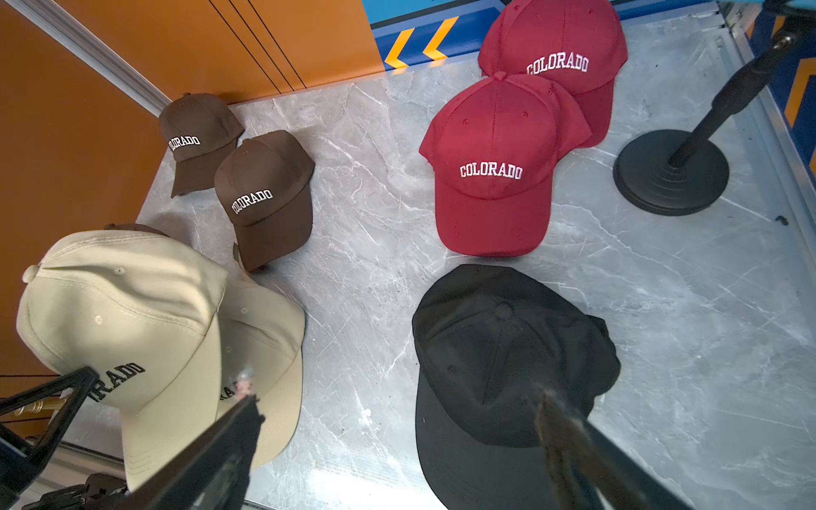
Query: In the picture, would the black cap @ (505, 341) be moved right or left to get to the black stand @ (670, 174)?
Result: Right.
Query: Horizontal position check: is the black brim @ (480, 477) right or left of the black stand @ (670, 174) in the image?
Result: Left.
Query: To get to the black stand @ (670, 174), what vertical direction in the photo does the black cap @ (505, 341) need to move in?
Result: Up.
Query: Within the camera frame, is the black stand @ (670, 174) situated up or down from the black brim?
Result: Up.
